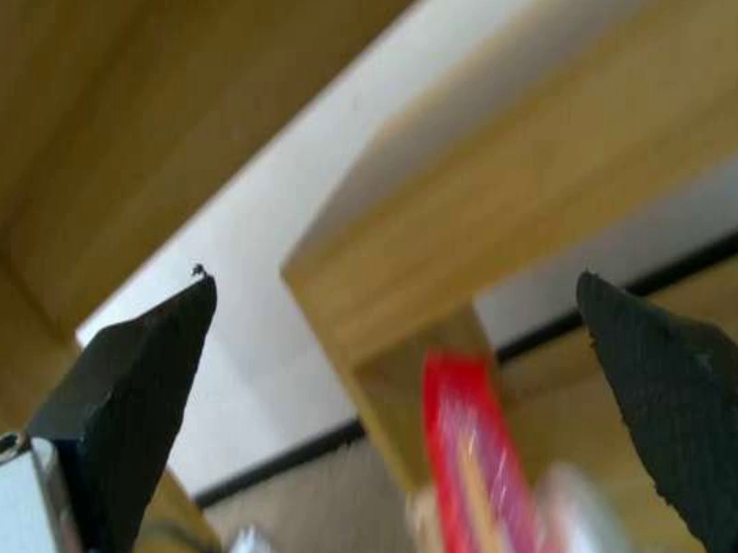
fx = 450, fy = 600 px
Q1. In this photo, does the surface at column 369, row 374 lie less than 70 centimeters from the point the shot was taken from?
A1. yes

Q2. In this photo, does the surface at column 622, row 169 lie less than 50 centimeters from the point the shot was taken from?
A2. yes

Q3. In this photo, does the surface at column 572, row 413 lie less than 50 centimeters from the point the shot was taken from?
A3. no

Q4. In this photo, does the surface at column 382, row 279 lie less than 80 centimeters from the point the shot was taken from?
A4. yes

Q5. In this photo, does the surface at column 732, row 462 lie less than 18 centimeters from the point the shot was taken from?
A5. yes

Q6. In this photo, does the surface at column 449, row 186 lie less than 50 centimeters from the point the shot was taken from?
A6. yes

